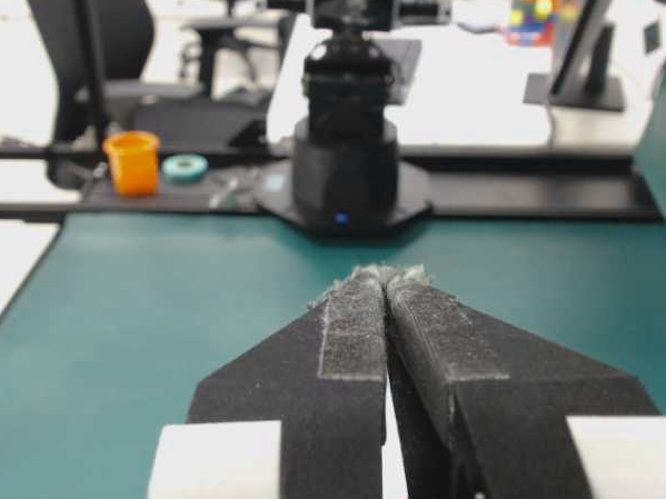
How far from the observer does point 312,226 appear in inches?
31.06

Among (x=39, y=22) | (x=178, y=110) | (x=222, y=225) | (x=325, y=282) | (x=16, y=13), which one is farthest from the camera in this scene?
(x=16, y=13)

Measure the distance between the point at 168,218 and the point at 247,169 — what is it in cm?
15.4

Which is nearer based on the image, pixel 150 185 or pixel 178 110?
pixel 150 185

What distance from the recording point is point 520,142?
1.069 meters

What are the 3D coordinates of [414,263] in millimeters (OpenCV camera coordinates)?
(85, 15, 753)

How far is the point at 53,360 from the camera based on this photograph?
60.5cm

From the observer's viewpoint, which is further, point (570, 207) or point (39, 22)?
point (39, 22)

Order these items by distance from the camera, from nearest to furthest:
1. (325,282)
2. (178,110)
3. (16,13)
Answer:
(325,282), (178,110), (16,13)

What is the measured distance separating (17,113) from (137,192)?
224.1 centimetres

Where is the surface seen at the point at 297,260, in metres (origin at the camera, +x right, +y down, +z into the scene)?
(-0.037, 0.012, 0.754)

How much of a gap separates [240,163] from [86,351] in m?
0.416

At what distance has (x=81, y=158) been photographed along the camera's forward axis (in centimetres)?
98.5

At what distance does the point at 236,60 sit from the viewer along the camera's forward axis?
353.0 cm

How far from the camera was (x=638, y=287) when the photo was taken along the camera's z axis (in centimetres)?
72.1

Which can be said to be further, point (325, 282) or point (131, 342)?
point (325, 282)

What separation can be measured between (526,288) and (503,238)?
0.103 m

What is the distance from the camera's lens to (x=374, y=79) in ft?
2.385

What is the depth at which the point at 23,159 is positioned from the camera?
97.8cm

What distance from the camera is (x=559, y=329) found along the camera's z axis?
2.147 feet

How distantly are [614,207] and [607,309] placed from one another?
9.07 inches

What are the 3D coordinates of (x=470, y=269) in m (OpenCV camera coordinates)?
(0.142, 0.021, 0.745)

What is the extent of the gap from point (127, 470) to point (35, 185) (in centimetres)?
62.7
